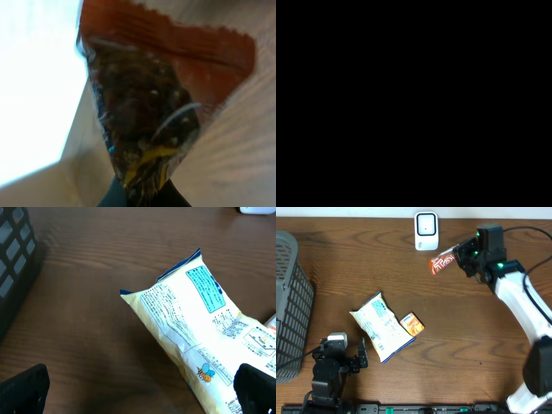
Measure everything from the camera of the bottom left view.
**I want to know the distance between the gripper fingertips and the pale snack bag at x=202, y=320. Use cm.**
13.6 centimetres

